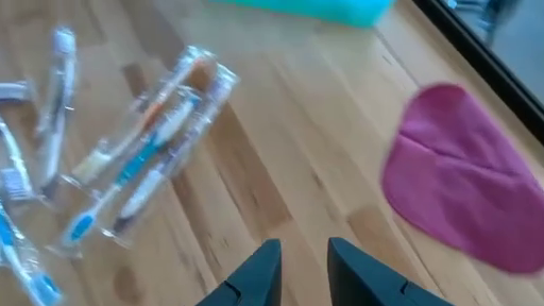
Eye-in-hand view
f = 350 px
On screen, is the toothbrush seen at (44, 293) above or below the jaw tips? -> below
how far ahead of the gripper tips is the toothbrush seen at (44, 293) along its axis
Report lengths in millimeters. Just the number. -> 113
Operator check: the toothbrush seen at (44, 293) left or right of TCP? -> left
